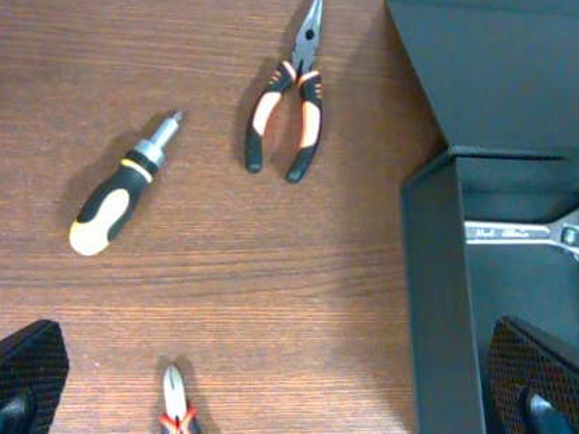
Of the long-nose pliers at (296, 70) and the screwdriver at (106, 211), the manipulator's fingertips sit nearer to the screwdriver.
